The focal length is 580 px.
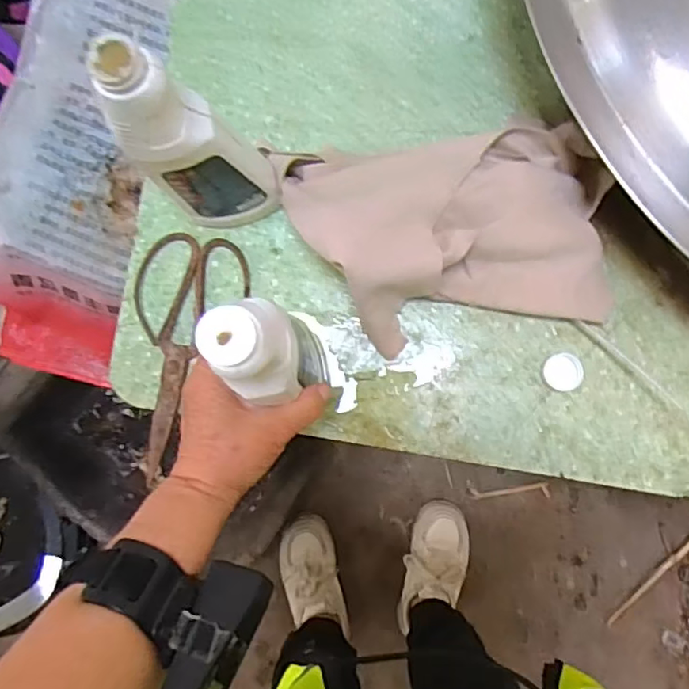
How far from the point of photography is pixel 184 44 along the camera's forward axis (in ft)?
1.70

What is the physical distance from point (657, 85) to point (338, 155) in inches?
9.18

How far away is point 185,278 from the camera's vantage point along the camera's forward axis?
496 millimetres

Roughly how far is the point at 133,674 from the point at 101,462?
98.7cm

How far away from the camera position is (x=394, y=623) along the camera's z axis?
3.566 feet

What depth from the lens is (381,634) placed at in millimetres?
1085

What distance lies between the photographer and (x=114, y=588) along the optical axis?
293 mm

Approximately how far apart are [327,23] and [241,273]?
0.767 feet

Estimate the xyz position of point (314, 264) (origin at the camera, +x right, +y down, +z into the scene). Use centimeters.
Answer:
(-2.6, -6.8, 49.4)

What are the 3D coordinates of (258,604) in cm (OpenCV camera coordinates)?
(-4.5, 13.7, 30.7)

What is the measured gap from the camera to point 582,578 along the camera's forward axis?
1.12 metres

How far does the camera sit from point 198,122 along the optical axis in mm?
348

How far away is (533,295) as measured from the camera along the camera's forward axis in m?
0.47

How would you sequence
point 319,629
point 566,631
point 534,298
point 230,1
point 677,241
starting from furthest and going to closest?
point 566,631 > point 319,629 > point 230,1 > point 534,298 > point 677,241

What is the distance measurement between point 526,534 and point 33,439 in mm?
926

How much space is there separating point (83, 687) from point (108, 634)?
0.078ft

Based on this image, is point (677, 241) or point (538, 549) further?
point (538, 549)

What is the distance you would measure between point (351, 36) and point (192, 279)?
255 mm

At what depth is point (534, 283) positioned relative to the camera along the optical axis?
466mm

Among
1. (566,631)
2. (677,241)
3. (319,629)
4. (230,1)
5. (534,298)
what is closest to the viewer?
(677,241)

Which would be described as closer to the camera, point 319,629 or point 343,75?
point 343,75

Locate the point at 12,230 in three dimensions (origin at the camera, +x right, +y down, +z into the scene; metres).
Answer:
(-0.471, -0.162, 0.824)

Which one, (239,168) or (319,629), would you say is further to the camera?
(319,629)
